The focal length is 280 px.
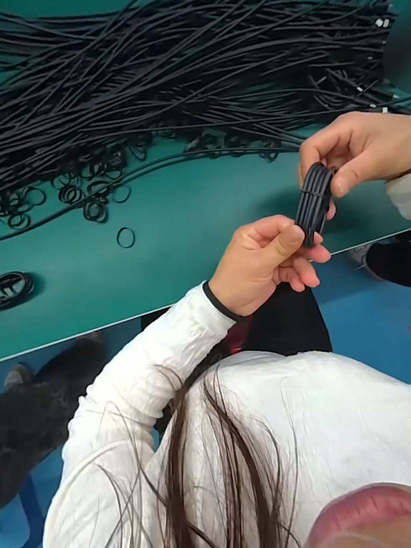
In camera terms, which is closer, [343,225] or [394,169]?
[394,169]

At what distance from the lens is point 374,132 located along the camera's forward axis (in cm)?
25.3

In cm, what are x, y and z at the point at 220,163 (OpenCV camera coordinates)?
(2.0, -15.5, 39.9)

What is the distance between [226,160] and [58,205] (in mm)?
240

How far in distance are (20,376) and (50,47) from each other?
1087 millimetres

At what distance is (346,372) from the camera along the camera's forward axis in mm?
248

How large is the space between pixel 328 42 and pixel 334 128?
0.576 feet

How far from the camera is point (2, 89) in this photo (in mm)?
373

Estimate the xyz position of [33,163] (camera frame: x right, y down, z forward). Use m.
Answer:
(-0.226, -0.145, 0.362)

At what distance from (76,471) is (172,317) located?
0.160 meters

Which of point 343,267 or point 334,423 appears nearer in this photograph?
point 334,423

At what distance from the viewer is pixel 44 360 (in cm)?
104.9

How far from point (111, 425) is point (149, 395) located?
4.7cm

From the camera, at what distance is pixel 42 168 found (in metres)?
0.365

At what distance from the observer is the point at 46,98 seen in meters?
0.368

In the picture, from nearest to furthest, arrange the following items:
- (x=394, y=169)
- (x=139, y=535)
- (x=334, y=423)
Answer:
(x=139, y=535) < (x=334, y=423) < (x=394, y=169)

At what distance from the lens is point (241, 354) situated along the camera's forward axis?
499 millimetres

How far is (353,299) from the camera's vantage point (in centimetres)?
108.0

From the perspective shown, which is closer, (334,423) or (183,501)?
(183,501)

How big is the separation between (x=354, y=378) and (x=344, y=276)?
3.006ft

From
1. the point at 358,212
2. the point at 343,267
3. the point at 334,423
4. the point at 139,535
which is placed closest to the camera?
the point at 139,535

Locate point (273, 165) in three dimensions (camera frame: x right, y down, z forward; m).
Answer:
(0.092, -0.149, 0.392)

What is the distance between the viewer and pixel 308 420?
0.215m
